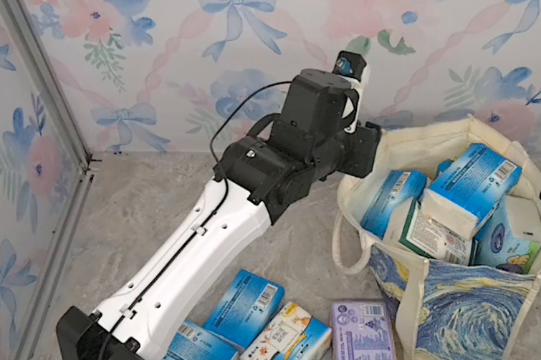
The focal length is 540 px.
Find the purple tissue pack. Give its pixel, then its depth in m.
(362, 323), 0.911 m
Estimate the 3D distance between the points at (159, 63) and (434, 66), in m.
0.56
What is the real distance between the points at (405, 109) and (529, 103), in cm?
27.0
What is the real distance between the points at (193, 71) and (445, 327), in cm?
71.0
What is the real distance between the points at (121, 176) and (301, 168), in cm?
78.0
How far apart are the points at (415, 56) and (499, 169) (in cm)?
36.8
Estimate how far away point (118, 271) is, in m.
1.04
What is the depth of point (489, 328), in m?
0.81
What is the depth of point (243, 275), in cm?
95.7
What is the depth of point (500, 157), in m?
0.83
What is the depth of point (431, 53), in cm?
108.2
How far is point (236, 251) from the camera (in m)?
0.52
